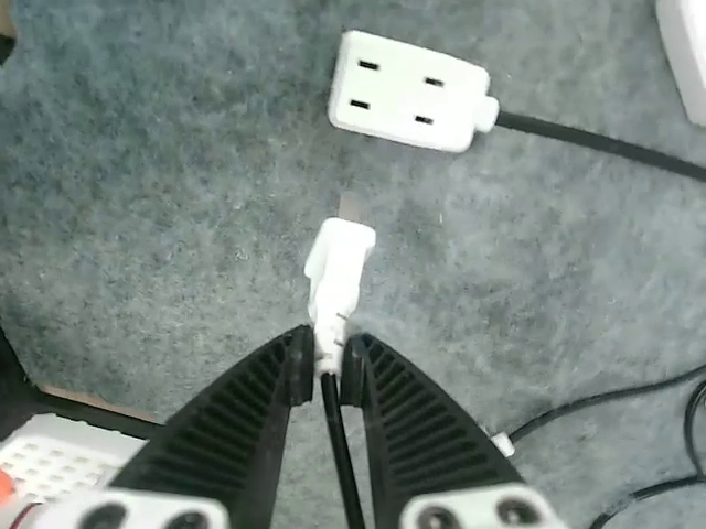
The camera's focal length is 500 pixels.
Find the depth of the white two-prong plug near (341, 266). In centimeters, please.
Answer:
14.1 cm
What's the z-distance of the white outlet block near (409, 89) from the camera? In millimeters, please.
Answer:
160 mm
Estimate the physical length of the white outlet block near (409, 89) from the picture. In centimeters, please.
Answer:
5.7 cm
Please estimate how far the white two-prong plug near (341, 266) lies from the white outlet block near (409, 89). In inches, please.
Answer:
2.5 in
